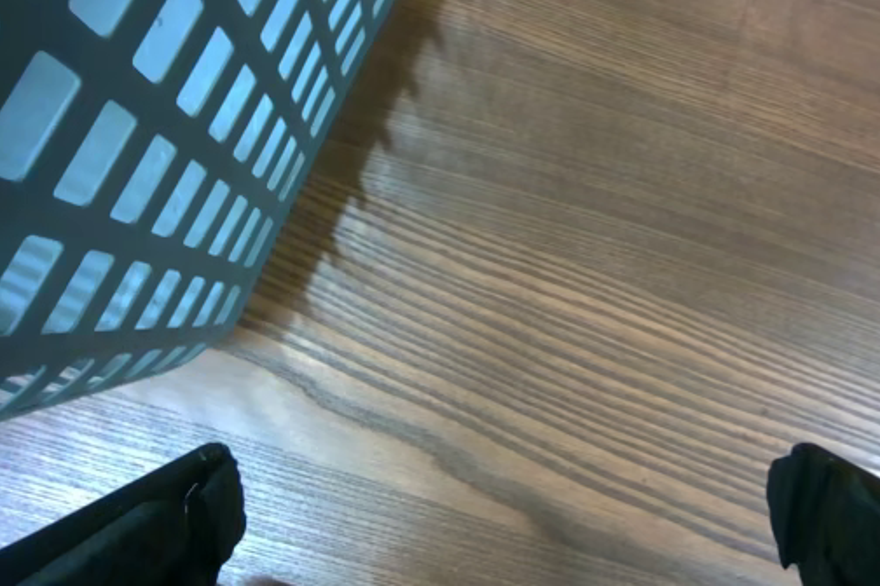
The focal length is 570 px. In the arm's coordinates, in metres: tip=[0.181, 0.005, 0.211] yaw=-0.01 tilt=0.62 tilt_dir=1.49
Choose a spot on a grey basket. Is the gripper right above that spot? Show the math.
Grey basket: pixel (154, 70)
Going straight down, the gripper lands at: (492, 397)
Gap right in the image ≈ -0.093 m
Gap up in the image ≈ 0.094 m
Image right, in the arm's axes = (cos(yaw), sin(yaw)) = (cos(-0.01), sin(-0.01)) = (1.000, -0.010)
Image up, in the arm's axes = (-sin(yaw), cos(yaw)) = (0.010, 1.000)
Move = gap right · image right + gap up · image up = -0.093 · (1.000, -0.010) + 0.094 · (0.010, 1.000) = (-0.092, 0.095) m
New position = tip + move = (0.181, 0.005) + (-0.092, 0.095) = (0.089, 0.100) m
Distance to move = √((-0.092)² + 0.095²) = 0.132 m
Lined up (within 0.02 m)? 0.132 ≥ 0.02, so no
